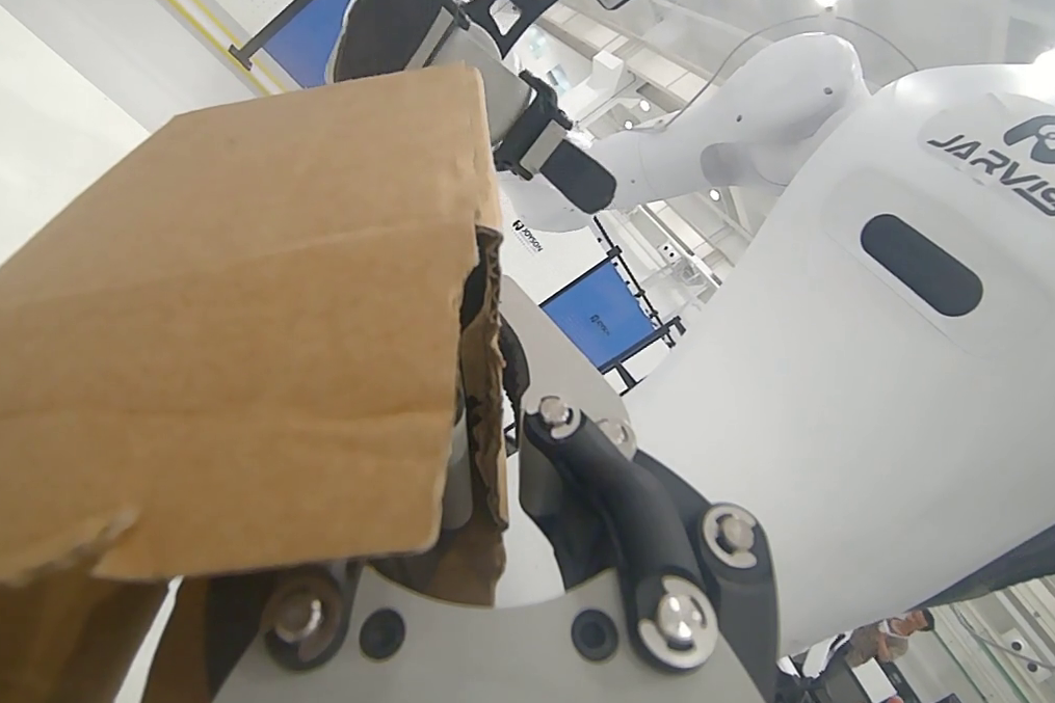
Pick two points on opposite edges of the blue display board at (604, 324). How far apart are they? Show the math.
Actual size ≈ 72.0 cm
Edges: (575, 281), (624, 354)
Size in the image = sqrt((624 - 575)^2 + (354 - 281)^2) = 88 px
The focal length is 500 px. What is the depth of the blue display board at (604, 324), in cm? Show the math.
Depth = focal length * actual size / size in the image = 500 * 72.0 / 88 = 409.1 cm
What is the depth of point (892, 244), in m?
0.26
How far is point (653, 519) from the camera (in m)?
0.07
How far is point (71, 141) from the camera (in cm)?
41.8
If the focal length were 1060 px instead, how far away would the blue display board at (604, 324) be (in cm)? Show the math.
Depth = focal length * actual size / size in the image = 1060 * 72.0 / 88 = 867.3 cm
